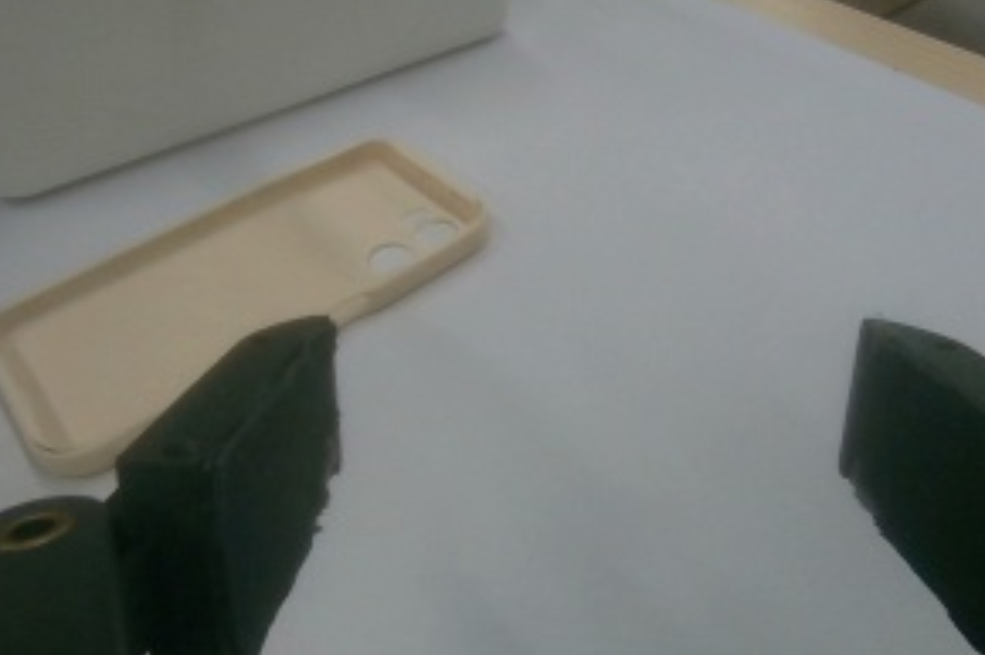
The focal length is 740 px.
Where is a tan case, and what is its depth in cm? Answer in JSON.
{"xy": [337, 235], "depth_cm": 28.6}
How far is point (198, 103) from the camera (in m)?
0.318
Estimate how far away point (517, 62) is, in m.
0.381
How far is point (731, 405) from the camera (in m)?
0.231
